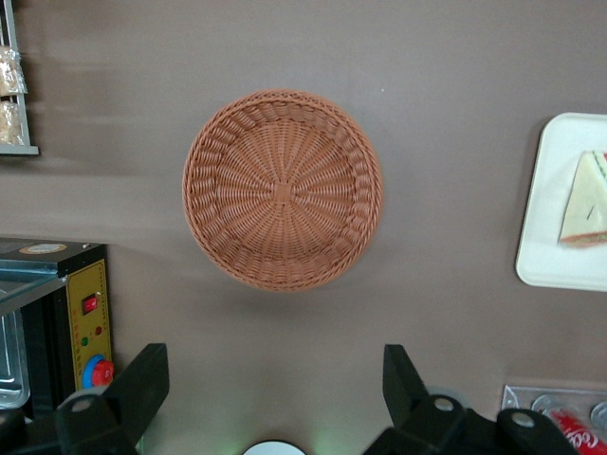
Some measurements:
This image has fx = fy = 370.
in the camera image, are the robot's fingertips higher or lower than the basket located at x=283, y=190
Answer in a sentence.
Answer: In the camera image, the robot's fingertips appear lower than the basket located at x=283, y=190.
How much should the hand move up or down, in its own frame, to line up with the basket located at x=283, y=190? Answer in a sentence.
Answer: The up/down offset of the basket located at x=283, y=190 from the tool axis, in the tool frame, is 4.9 centimetres up.
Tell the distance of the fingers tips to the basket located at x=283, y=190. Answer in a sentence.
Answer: Distance from the claw tips to the basket located at x=283, y=190 is estimated at 43.0 centimetres.
